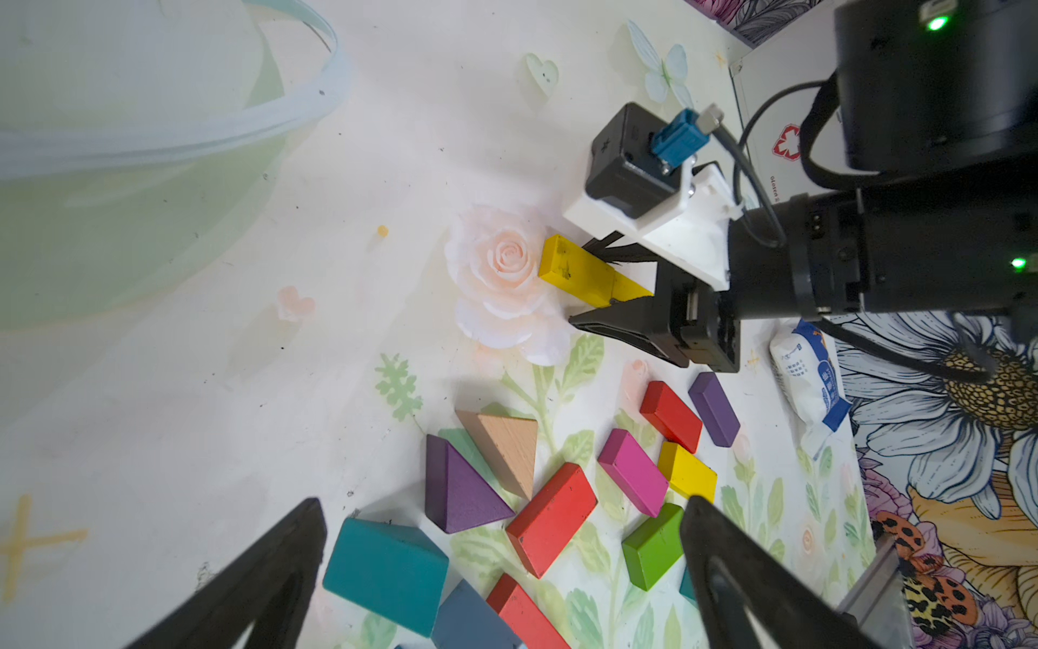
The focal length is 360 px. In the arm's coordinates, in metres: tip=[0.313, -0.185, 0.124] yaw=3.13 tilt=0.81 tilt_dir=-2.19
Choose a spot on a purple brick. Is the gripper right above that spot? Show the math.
Purple brick: pixel (714, 409)
Spot straight below the gripper: (394, 447)
Error right in the picture ≈ 0.289 m
Error up in the picture ≈ 0.008 m
Picture right, in the arm's axes = (cos(yaw), sin(yaw)) = (cos(3.13), sin(3.13)) = (-1.000, 0.012)
Picture up, in the arm's axes = (-sin(yaw), cos(yaw)) = (-0.012, -1.000)
Move = error right × picture right + error up × picture up = 0.289 × (-1.000, 0.012) + 0.008 × (-0.012, -1.000) = (-0.289, -0.005) m
New position = tip + move = (0.313, -0.185) + (-0.289, -0.005) = (0.024, -0.190) m
Distance to move = √((-0.289)² + (-0.005)²) = 0.289 m
Lined up (within 0.02 m)? 0.289 ≥ 0.02, so no
